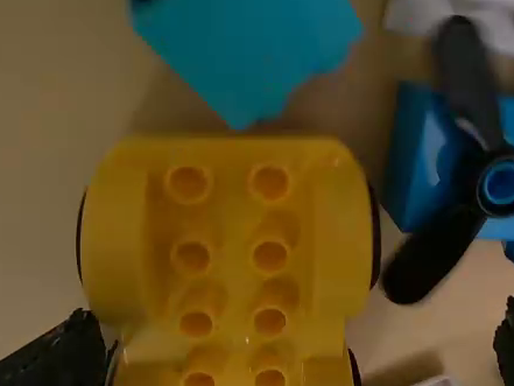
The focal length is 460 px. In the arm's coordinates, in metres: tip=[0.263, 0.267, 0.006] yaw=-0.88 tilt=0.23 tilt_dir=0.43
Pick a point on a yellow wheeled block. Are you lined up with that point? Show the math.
Yellow wheeled block: pixel (260, 285)
Spot straight below the gripper: (294, 336)
Gap right in the picture ≈ -0.006 m
Gap up in the picture ≈ 0.013 m
Picture right, in the arm's axes = (cos(yaw), sin(yaw)) = (cos(-0.88), sin(-0.88)) = (0.637, -0.771)
Picture up, in the arm's axes = (-sin(yaw), cos(yaw)) = (0.771, 0.637)
Move = gap right * picture right + gap up * picture up = -0.006 * (0.637, -0.771) + 0.013 * (0.771, 0.637) = (0.006, 0.013) m
Target = tip + move = (0.263, 0.267) + (0.006, 0.013) = (0.269, 0.280) m
Distance to move = sqrt(0.006^2 + 0.013^2) = 0.014 m
Lined up (within 0.02 m)? 0.014 < 0.02, so yes
